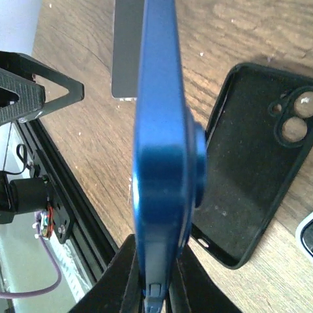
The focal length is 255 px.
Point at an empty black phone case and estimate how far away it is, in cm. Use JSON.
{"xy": [265, 156], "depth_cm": 18.3}
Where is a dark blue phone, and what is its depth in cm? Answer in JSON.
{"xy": [161, 130], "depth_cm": 4.5}
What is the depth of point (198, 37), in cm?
22.8
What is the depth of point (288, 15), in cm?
17.2
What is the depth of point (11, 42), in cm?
56.7
